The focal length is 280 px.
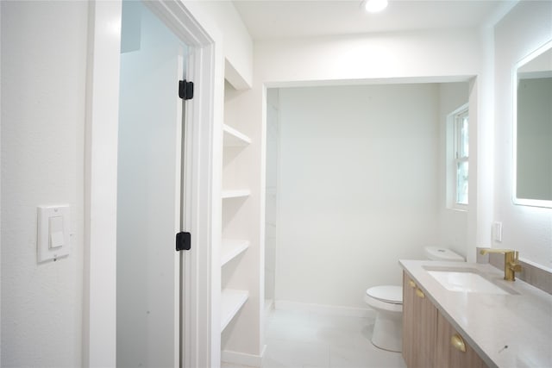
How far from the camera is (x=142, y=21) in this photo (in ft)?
4.73

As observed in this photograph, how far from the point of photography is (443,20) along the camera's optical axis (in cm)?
184

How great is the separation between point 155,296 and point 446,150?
2642 millimetres

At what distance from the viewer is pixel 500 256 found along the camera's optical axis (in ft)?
5.60

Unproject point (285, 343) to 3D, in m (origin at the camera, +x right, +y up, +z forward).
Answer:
(0.08, -1.35, 2.35)

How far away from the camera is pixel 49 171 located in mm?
621

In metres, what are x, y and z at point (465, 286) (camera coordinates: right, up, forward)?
(1.08, -0.59, 1.58)

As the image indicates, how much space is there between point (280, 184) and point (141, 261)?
1.87m

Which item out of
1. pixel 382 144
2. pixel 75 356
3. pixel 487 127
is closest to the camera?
pixel 75 356

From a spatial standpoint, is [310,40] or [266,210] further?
[266,210]

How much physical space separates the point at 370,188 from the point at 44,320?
272 cm

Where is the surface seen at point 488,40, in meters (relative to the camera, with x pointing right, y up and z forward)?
(1.42, 0.96, 1.85)

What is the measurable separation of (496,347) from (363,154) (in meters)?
2.19

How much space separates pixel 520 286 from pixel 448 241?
45.3 inches

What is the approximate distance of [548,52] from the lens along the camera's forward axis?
1.34 meters

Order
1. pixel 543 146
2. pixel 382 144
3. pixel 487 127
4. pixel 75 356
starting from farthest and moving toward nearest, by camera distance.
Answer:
pixel 382 144 > pixel 487 127 > pixel 543 146 > pixel 75 356

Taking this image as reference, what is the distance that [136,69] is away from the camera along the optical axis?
1407 mm

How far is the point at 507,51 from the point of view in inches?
66.4

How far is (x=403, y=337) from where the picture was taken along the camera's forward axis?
1935 mm

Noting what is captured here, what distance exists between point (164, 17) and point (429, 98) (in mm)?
2572

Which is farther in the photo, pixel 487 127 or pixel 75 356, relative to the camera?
pixel 487 127

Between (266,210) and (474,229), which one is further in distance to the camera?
(266,210)

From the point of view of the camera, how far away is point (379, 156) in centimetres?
286
